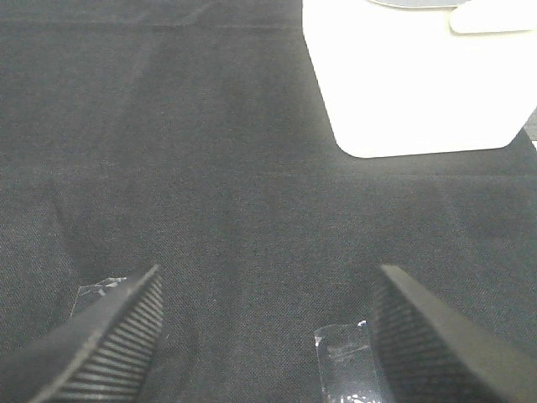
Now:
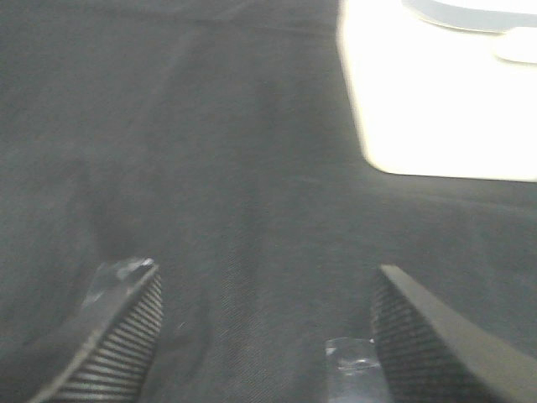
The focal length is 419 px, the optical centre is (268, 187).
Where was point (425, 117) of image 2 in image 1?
[391, 100]
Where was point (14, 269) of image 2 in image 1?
out of view
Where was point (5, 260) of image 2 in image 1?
out of view
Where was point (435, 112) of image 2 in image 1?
[399, 94]
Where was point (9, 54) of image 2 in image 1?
out of view
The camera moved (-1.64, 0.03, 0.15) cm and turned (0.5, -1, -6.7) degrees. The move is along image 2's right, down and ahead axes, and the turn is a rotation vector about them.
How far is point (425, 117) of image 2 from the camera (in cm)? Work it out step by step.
Same point in image 1: (391, 100)
Lens distortion: small
With the camera's turn undone = (391, 100) rotated by (-0.5, 1, 6.7) degrees = (408, 119)
Parallax in x = 408 - 425 = -17 px
Pixels from centre = 408 - 268 = 140 px
Depth = (focal length * move right - pixels from centre * move ahead) / parallax = (419 * (-1.64) - 140 * 0.15) / (-17) = (-687.16 - 21) / (-17) = -708.16 / (-17) = 41.7 cm
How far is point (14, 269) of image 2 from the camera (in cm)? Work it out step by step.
Same point in image 1: out of view, so can't triangulate
Depth: about 32.3 cm
